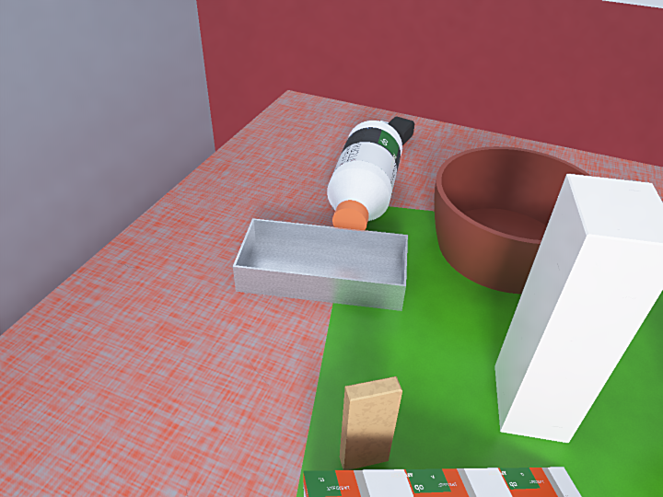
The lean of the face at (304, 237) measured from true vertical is 0 degrees.
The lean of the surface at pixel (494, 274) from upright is 14 degrees.
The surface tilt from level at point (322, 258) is 0 degrees.
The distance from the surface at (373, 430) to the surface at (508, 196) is 12 inches.
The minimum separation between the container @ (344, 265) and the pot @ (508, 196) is 1 inch.
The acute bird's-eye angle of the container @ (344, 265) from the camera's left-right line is 8 degrees.
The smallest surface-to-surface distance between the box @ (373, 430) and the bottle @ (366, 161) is 7 inches.
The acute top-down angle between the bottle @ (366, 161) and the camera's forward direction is 11 degrees.
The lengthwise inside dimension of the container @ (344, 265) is 5 inches.
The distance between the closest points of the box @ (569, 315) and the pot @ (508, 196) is 3 inches.
